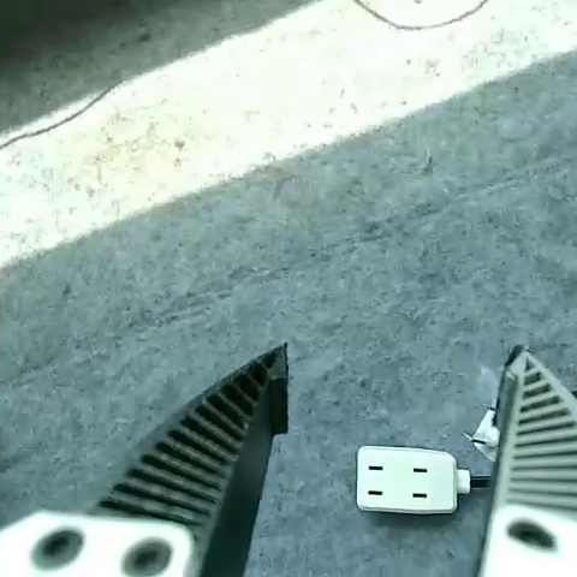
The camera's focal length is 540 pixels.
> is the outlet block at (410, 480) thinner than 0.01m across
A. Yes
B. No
B.
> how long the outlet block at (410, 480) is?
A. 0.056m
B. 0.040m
A.
